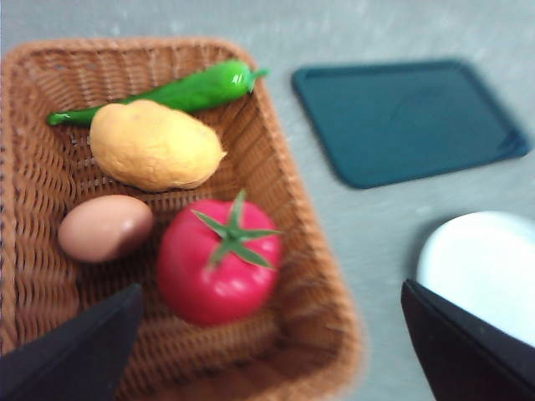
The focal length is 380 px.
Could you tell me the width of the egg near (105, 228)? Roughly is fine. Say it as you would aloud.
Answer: four centimetres
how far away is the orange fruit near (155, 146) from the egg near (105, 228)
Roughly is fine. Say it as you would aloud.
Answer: six centimetres
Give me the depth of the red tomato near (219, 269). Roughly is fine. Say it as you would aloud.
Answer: twenty-two centimetres
